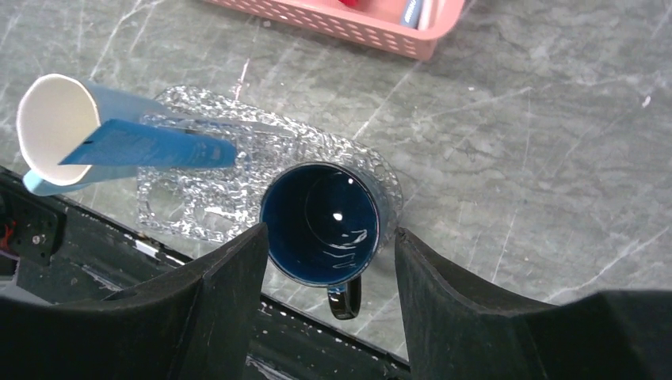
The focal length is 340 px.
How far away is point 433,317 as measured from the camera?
7.9 centimetres

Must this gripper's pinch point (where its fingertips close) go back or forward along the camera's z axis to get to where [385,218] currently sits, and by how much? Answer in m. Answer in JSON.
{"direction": "forward", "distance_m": 0.121}

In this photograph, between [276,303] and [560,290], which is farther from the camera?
[276,303]

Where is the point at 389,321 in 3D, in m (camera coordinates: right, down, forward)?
(0.045, 0.125, 0.323)

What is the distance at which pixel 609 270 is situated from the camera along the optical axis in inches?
10.88

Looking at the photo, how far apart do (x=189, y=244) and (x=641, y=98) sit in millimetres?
432

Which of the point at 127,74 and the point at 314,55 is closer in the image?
the point at 314,55

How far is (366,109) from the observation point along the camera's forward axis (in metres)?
0.316

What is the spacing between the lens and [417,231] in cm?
31.2

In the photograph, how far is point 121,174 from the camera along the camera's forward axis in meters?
0.288

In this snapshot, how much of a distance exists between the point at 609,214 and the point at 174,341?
323mm

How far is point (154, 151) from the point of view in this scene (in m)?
0.242

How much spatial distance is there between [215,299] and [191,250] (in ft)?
1.035

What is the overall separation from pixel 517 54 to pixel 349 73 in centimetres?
14.3

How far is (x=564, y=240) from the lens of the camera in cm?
28.3

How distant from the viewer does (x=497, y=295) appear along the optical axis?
0.241 feet

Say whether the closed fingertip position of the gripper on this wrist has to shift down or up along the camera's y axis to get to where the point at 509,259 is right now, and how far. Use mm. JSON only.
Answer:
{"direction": "down", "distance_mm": 42}

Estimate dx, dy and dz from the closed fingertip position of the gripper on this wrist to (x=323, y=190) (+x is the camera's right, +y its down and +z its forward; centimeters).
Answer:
(-1.1, -1.7, 16.1)

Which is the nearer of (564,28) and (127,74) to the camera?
(564,28)

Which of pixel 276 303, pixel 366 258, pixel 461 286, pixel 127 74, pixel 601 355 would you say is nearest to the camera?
pixel 601 355

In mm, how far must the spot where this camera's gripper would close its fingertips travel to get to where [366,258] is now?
94

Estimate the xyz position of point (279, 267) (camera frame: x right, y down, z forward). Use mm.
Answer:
(-45, 57, 249)

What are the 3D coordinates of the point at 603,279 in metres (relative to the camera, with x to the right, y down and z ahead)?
(0.213, 0.074, 0.278)

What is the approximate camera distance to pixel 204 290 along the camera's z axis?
0.081 meters

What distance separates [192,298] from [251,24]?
32.6 cm

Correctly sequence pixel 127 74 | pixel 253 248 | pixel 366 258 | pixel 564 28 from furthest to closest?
1. pixel 127 74
2. pixel 564 28
3. pixel 366 258
4. pixel 253 248
